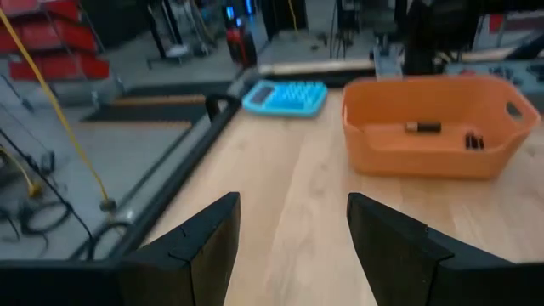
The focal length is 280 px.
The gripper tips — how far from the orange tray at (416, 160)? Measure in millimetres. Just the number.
270
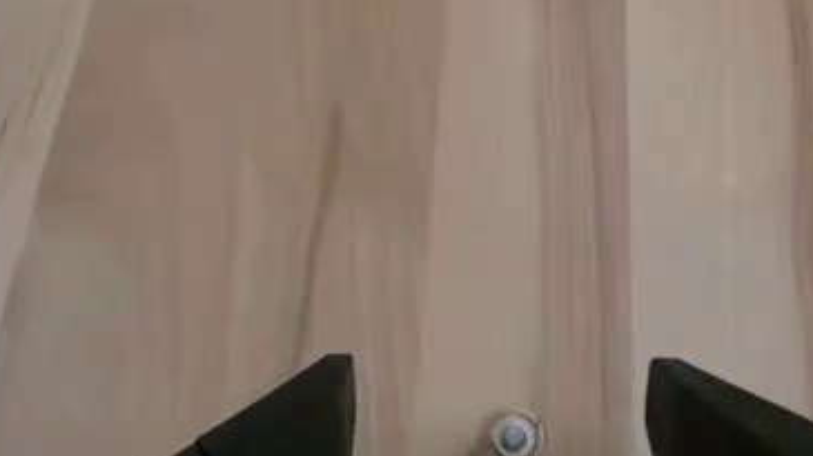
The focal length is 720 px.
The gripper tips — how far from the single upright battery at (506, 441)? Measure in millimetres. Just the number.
44
